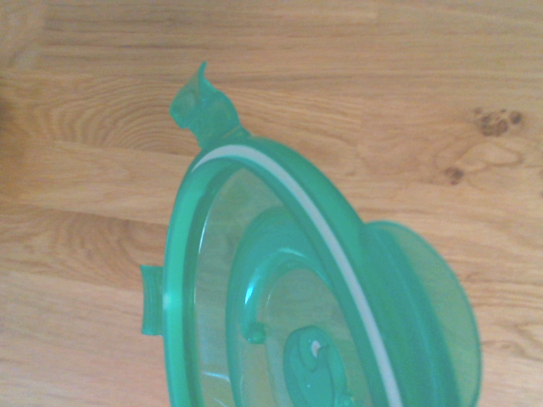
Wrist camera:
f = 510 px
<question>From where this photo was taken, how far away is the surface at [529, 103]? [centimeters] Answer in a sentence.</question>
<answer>I'd say 33.2 cm.</answer>
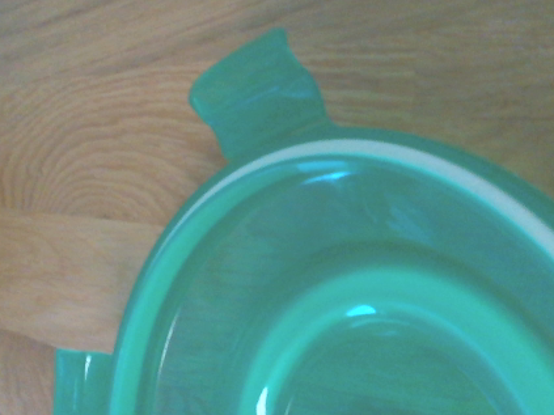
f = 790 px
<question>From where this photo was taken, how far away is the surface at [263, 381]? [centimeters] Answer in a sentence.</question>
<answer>I'd say 22.0 cm.</answer>
